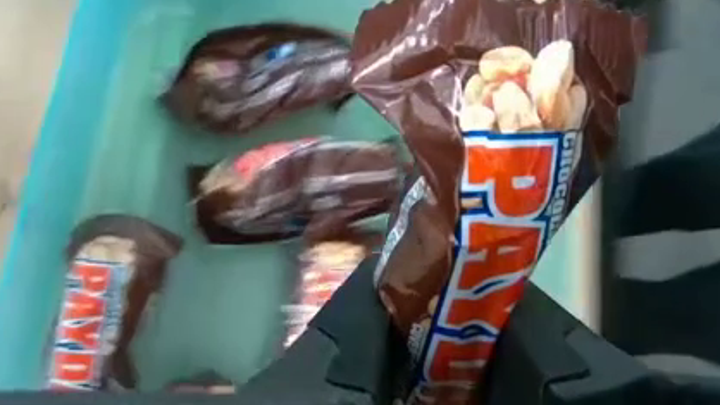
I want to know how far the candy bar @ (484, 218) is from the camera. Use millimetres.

Maybe 65 millimetres.

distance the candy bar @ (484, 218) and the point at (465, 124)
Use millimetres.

12 millimetres or so.

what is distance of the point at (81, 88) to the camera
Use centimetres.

Estimated at 22.4 centimetres.

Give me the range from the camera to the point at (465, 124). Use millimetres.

Maybe 61 millimetres.

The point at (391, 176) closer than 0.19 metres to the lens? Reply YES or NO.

NO

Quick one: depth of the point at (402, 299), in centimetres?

It's about 7.8 centimetres away.

